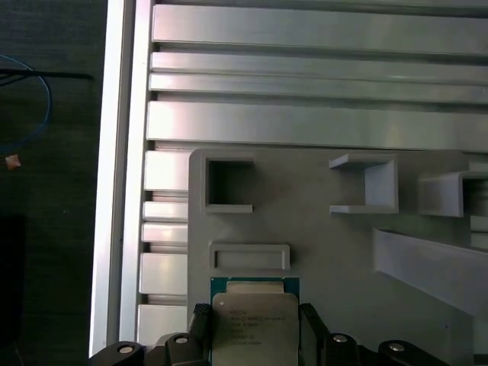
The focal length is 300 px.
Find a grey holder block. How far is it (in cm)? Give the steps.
Pixel: (454, 194)
Edges: (453, 172), (453, 216)
Apparent span = 216 - 172 = 44 px
Actual span ≈ 2.8 cm
Distance from the camera = focal length * actual span / apparent span = 300 * 2.8 / 44 = 19.1 cm
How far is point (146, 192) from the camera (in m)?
0.237
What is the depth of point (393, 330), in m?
0.226
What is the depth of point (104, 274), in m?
0.231
